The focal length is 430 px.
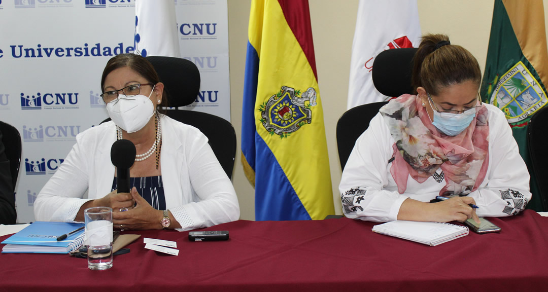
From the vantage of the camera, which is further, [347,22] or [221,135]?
[347,22]

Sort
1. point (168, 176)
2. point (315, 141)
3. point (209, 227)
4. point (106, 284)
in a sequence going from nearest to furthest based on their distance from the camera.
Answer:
1. point (106, 284)
2. point (209, 227)
3. point (168, 176)
4. point (315, 141)

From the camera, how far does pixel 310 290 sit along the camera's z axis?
1069mm

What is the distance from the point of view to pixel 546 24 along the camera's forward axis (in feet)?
10.6

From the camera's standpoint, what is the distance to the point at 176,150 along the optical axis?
1.95 metres

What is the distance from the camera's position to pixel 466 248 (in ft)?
4.18

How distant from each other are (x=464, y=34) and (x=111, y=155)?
294 cm

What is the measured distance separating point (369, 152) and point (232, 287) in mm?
931

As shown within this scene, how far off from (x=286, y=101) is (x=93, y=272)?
168 cm

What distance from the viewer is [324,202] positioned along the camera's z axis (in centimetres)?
262

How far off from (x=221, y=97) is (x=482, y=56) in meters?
2.03

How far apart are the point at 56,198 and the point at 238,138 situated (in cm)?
185

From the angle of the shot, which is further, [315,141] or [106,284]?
[315,141]

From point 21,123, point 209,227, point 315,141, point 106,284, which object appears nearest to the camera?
point 106,284

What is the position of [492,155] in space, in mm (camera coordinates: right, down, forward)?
(937, 40, 1859)

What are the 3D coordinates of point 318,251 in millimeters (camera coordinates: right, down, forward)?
(131, 310, 1278)

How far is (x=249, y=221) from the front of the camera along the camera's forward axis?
5.21ft

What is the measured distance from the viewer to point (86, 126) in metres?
3.18

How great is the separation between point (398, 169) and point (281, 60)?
115 centimetres

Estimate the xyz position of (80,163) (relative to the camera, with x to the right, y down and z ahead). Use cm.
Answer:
(-85, 8, 191)

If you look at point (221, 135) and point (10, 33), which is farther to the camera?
point (10, 33)

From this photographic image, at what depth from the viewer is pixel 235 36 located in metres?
3.41

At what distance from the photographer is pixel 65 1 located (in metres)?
3.09
